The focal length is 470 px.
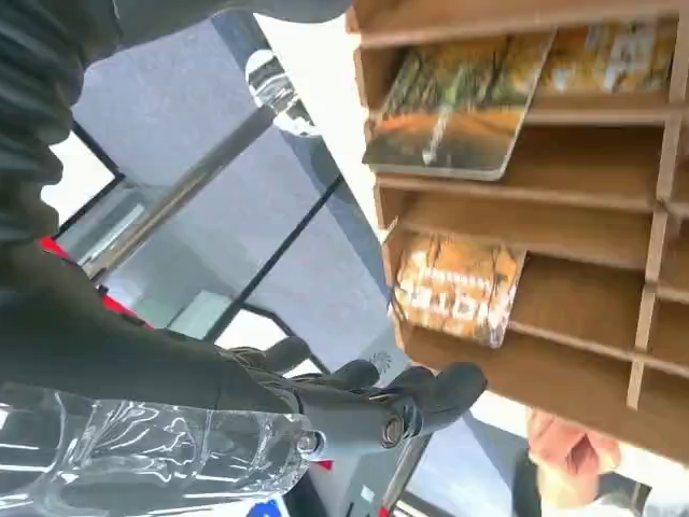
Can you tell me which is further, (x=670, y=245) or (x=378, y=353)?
(x=378, y=353)

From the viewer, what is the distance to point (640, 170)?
0.136 m

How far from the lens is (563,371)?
179 mm

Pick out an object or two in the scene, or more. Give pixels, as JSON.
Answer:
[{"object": "landscape-printed card", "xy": [457, 102]}]

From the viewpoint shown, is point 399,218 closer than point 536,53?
No

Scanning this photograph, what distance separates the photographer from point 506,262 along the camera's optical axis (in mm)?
171

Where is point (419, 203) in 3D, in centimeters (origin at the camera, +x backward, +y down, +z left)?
(-19.5, -2.3, -3.2)

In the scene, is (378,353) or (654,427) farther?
(378,353)

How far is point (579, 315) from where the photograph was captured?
0.539ft

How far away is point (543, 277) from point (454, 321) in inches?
1.54

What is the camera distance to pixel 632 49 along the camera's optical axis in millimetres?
127

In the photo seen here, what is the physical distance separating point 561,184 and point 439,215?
0.052 metres

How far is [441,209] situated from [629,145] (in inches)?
2.75

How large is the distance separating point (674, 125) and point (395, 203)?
100 mm

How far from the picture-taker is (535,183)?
0.491 ft

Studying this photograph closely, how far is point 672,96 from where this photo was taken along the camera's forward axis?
0.373 ft

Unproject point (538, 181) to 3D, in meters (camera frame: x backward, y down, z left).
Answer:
(-0.150, -0.025, -0.064)

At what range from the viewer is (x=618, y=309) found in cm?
15.9
